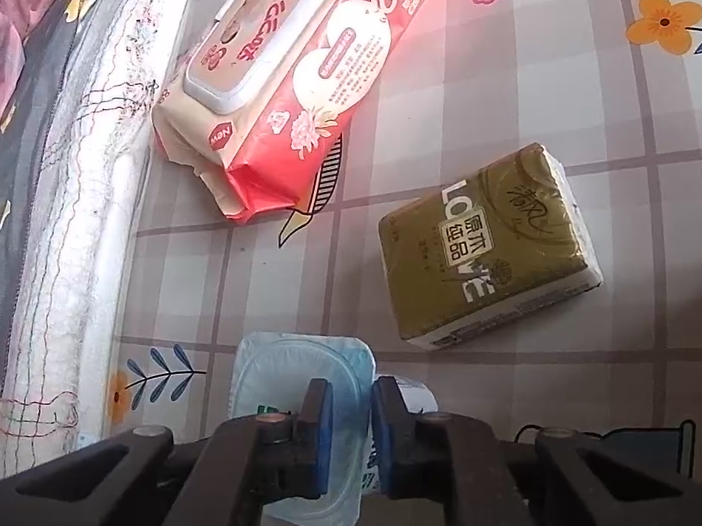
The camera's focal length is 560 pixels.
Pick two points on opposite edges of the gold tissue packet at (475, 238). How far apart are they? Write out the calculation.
Physical span ≈ 5.7 cm
Opposite edges: (453, 182), (509, 321)
Apparent span = √((509 - 453)² + (321 - 182)²) = 150 px
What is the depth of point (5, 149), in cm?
63.6
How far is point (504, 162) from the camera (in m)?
0.20
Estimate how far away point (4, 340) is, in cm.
43.8
